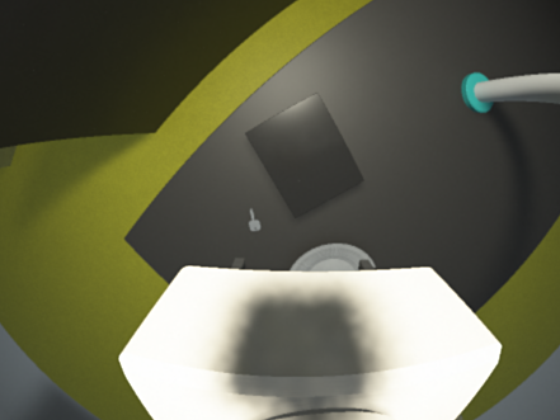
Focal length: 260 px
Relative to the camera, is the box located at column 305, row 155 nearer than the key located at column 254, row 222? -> Yes.
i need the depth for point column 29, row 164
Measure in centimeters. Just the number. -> 115.2
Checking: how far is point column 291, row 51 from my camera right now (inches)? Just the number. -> 38.5
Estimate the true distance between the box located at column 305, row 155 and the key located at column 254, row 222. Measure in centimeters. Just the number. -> 16.7
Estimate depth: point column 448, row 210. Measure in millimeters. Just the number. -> 485
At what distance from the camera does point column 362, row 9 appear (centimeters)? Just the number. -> 37.3
